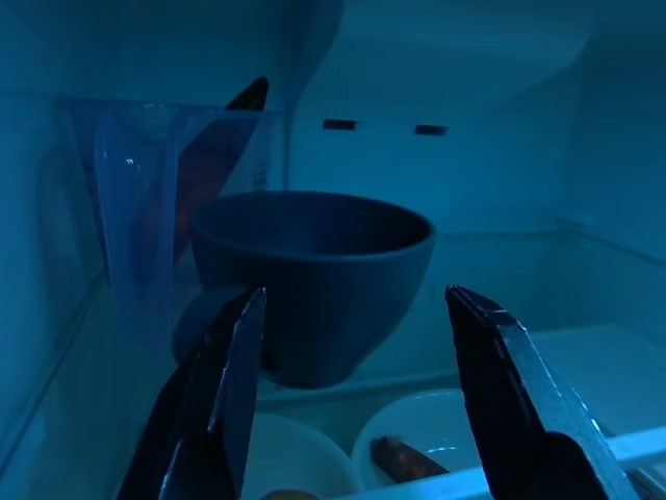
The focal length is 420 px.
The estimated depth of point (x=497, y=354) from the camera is 7.6 centimeters.
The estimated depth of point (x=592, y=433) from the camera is 6.2 centimeters.
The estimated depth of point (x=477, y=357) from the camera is 8.5 centimeters.
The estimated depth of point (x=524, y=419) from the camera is 6.6 centimeters.
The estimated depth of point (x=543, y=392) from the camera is 6.8 centimeters.
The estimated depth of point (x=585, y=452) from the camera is 5.9 centimeters.
